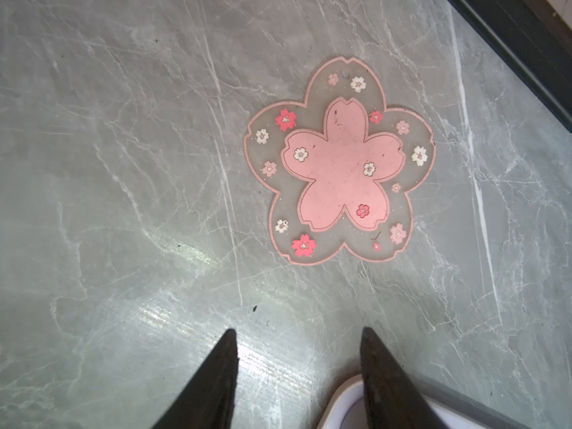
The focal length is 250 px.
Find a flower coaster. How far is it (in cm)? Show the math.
Location: (342, 155)
Endpoints: (316, 72), (375, 261)
Apparent size = √((375 - 316)² + (261 - 72)²) = 198 px
True size ≈ 15.0 cm
Depth = focal length × true size / apparent size = 250 × 15.0 / 198 = 18.9 cm
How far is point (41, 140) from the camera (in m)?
0.168
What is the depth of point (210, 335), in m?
0.193
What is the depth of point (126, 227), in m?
0.179
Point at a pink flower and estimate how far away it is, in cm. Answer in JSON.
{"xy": [287, 119], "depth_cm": 19.1}
